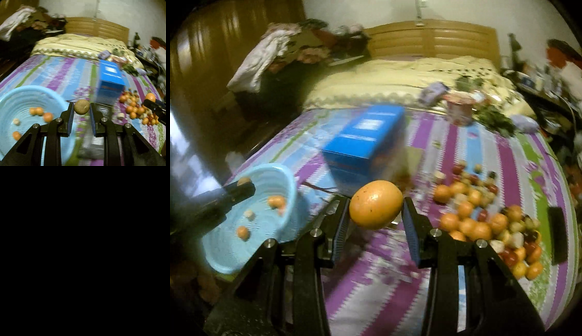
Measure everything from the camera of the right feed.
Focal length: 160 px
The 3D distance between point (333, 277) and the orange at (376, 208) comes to 241 mm.
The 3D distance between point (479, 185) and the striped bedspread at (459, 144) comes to 183 mm.
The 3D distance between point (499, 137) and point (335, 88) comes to 932 mm.
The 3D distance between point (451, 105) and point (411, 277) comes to 549 mm.
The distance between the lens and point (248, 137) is 1149 mm.
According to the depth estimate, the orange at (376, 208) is 104 mm from the camera.
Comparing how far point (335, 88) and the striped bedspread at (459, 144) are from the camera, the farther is point (335, 88).
